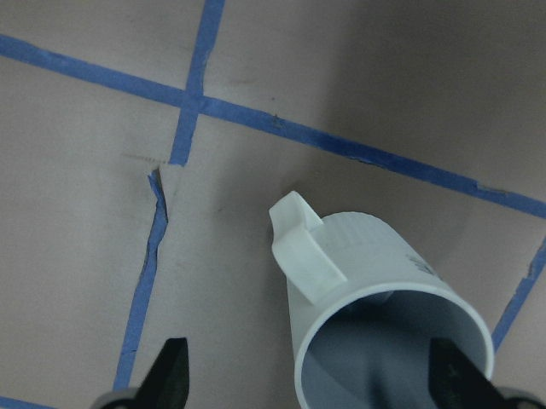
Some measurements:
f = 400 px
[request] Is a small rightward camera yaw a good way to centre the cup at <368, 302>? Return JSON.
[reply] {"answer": "yes"}
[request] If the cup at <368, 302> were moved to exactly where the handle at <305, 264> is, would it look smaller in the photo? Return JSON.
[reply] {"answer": "no"}
